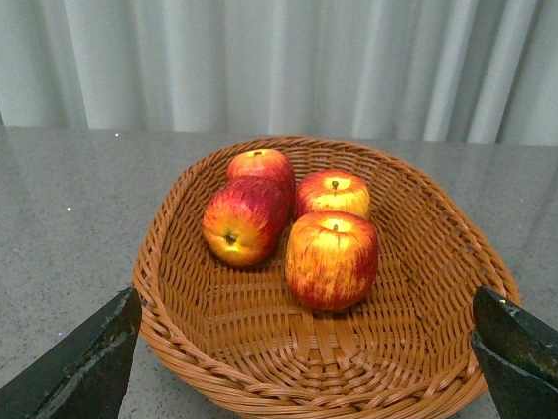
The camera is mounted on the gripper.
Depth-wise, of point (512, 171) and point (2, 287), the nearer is point (2, 287).
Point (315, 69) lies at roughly 642 mm from the camera.
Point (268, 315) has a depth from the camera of 286 mm.
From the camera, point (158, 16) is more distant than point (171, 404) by 356 mm.
